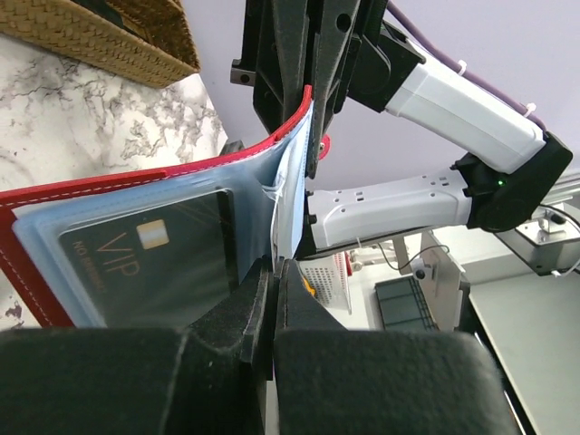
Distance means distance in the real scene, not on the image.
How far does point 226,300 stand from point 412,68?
0.944ft

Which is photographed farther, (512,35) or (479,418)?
(512,35)

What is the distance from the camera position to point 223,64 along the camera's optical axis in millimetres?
646

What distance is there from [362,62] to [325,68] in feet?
0.368

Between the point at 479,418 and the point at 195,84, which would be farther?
the point at 195,84

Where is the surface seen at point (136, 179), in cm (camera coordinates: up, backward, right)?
(1.4, -11.4, -5.1)

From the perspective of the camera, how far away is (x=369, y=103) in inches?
12.46

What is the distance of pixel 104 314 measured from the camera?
0.130 meters

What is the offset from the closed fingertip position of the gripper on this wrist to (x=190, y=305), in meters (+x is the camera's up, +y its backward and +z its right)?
(-0.015, 0.005, -0.035)

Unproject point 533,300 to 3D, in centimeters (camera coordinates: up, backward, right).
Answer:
(-62.1, -277.9, 190.0)

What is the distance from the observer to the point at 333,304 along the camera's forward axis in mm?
1055

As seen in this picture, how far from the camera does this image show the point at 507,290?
2.900m

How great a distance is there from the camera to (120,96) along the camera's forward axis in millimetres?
379

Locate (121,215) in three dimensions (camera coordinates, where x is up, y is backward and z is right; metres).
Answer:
(0.002, -0.114, -0.055)

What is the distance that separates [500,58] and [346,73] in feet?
1.734

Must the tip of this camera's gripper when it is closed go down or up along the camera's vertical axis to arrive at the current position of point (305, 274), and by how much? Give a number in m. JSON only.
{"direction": "down", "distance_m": 0.122}

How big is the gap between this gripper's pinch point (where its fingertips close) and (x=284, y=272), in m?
0.028

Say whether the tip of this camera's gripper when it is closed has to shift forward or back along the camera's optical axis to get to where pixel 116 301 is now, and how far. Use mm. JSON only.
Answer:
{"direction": "back", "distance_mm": 20}

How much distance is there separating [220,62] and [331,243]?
0.412 meters

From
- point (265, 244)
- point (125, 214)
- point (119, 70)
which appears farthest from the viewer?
point (119, 70)

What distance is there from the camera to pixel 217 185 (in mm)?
122

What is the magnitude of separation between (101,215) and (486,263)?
3.227 meters

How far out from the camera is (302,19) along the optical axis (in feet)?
0.588

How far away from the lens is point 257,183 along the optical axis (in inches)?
5.04

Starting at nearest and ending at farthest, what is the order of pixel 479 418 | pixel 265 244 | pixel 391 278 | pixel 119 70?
pixel 479 418 < pixel 265 244 < pixel 119 70 < pixel 391 278

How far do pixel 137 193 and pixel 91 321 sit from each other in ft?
0.176
